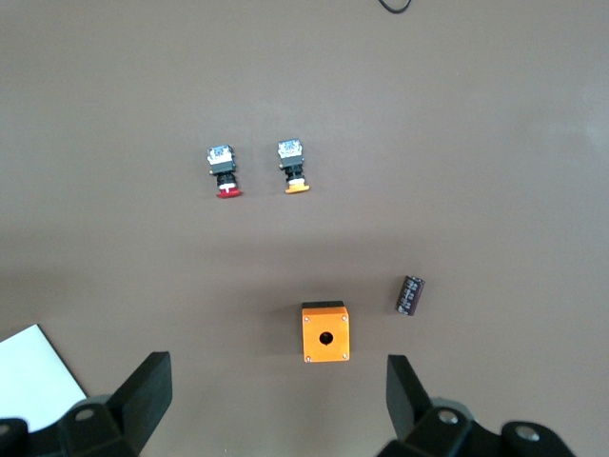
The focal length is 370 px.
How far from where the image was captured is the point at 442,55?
22.81 inches

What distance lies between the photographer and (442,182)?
1.994 ft

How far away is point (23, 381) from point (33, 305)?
128 mm

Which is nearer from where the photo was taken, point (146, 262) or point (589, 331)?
point (146, 262)

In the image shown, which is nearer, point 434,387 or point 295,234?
point 295,234

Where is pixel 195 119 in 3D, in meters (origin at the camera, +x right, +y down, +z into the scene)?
(-0.177, -0.176, 0.583)

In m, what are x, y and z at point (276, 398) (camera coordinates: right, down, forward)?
(-0.054, 0.301, 0.654)

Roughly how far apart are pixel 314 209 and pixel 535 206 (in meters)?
0.374

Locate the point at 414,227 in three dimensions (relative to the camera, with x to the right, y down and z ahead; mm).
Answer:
(180, -5, 618)

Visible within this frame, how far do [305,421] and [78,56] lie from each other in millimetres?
715

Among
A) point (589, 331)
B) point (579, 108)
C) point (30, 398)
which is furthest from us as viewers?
point (589, 331)

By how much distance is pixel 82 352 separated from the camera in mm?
631

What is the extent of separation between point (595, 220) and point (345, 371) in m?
0.503

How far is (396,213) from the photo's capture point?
0.613m

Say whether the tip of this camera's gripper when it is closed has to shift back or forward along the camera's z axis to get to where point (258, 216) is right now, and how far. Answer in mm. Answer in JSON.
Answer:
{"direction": "forward", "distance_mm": 444}

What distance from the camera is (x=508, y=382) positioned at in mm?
663

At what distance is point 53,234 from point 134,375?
59.6 centimetres

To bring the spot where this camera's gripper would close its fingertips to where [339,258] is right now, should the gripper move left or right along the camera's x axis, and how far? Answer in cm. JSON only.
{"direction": "right", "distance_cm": 6.5}

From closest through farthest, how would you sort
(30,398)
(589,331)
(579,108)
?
(30,398), (579,108), (589,331)

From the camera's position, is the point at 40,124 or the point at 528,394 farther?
the point at 528,394

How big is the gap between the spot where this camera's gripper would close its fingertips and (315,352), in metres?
0.437

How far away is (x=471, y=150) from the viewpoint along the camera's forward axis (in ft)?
1.975

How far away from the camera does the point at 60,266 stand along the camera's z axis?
60.9 cm

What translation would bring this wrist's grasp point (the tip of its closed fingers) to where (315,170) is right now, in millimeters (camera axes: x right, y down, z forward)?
(25, -156, 436)

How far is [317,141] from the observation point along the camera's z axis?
593 millimetres

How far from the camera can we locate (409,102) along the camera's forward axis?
58.8cm

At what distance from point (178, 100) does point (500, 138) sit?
0.525m
